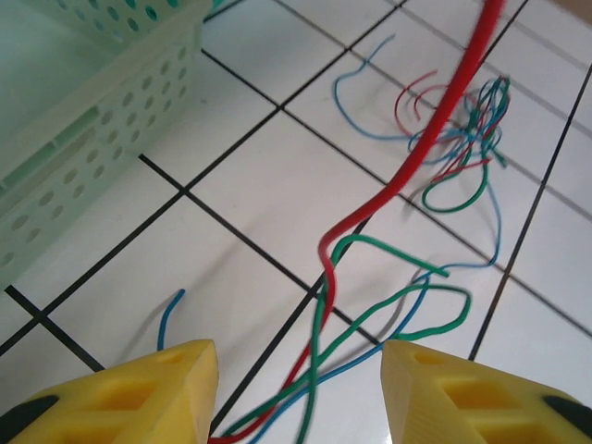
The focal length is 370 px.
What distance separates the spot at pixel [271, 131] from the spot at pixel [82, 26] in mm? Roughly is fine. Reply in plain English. Around 148 millimeters, point to point.
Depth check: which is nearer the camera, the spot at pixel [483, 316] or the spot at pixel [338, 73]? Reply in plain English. The nearer one is the spot at pixel [483, 316].
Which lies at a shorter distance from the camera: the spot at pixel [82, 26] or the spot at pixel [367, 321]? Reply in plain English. The spot at pixel [367, 321] is nearer.
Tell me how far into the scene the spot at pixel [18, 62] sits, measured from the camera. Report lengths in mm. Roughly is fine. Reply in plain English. 237 millimeters from the camera.
